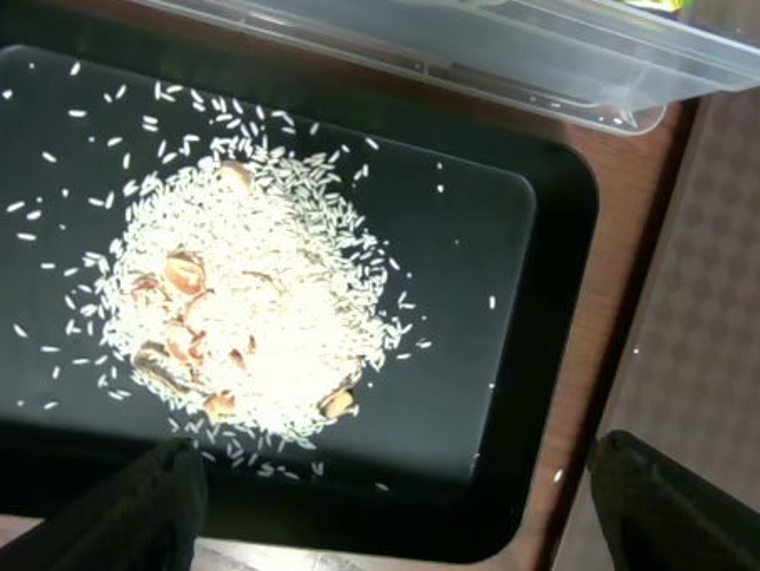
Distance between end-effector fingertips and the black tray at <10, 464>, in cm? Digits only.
21.6

